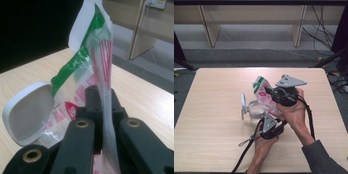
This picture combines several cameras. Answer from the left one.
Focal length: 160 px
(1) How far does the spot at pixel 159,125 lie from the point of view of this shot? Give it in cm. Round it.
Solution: Around 37cm.
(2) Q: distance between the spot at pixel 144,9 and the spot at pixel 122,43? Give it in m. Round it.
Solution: roughly 0.73m
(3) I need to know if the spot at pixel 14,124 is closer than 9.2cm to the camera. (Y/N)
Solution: N
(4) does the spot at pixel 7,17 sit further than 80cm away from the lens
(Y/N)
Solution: N
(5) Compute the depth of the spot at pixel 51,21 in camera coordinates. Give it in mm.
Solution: Its depth is about 707mm.
